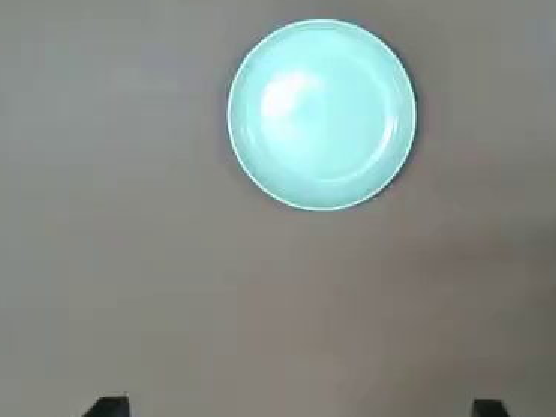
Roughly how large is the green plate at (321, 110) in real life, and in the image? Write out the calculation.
Real size ≈ 19.9 cm
Edges: (322, 20), (322, 209)
Apparent size = 209 − 20 = 189 px
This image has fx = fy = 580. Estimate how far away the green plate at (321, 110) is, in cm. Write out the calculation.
Depth = focal length × real size / apparent size = 580 × 19.9 / 189 = 61.1 cm
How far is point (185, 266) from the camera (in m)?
0.67
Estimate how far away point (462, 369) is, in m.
0.69
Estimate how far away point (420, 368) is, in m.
0.69
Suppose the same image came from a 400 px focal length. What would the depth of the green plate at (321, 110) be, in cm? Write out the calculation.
Depth = focal length × real size / apparent size = 400 × 19.9 / 189 = 42.1 cm
